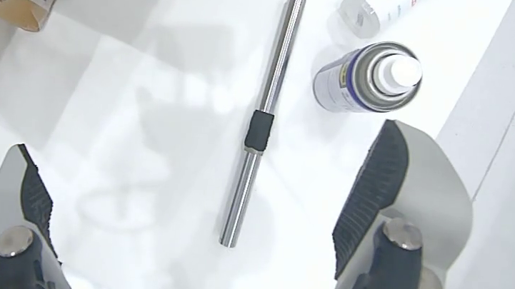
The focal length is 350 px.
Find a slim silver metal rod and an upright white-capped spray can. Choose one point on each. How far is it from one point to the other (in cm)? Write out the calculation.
Slim silver metal rod: at (273, 88), depth ≈ 30.3 cm
Upright white-capped spray can: at (368, 80), depth ≈ 21.1 cm
Gap across the image ≈ 4.4 cm
Depth gap = 30.3 − 21.1 = 9.2 cm
Distance = √(gap across the image² + depth gap²) = √(4.4² + 9.2²) = 10.2 cm
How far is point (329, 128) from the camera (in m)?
0.311
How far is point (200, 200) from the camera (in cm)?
31.9
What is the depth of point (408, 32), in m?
0.303
